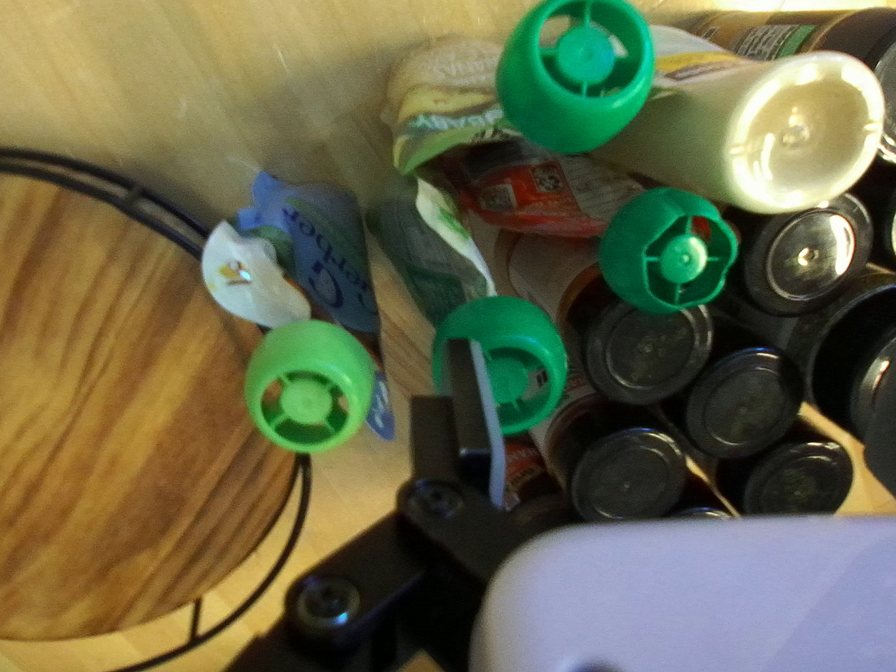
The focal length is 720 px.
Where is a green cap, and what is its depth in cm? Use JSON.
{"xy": [572, 83], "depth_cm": 14.9}
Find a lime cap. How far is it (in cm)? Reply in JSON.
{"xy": [309, 379], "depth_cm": 17.0}
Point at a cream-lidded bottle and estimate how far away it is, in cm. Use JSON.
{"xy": [754, 131], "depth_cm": 17.7}
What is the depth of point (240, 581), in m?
0.376
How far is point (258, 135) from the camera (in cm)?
29.3
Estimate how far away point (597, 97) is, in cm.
14.5
